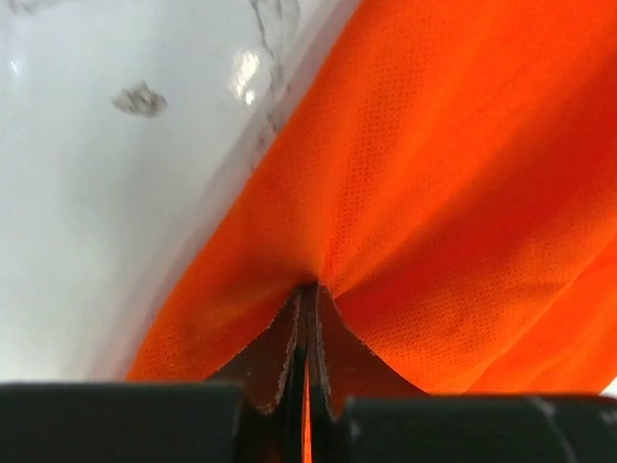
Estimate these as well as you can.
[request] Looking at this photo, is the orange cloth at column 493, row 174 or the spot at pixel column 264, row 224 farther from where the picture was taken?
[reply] orange cloth at column 493, row 174
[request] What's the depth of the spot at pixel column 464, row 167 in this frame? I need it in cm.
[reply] 15.1
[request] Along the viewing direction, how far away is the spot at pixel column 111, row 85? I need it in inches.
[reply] 4.2
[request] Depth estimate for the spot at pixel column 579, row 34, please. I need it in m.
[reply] 0.144
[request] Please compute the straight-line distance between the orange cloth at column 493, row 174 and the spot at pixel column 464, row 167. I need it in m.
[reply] 0.012
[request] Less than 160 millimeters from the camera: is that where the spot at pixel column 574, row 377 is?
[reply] nope
